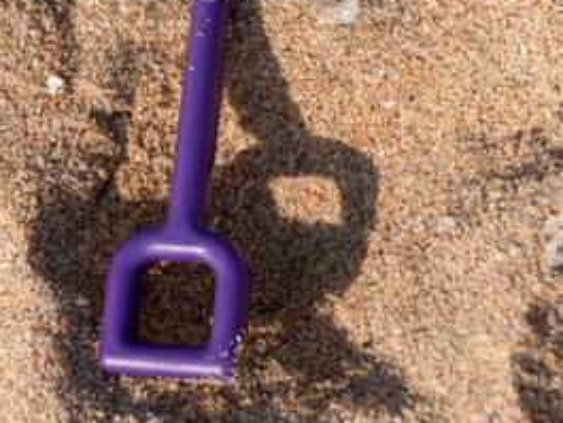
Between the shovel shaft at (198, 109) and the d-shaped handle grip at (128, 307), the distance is 10.4 centimetres.
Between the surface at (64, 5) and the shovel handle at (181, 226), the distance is 14.2 centimetres.
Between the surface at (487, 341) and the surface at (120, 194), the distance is 20.5 centimetres.
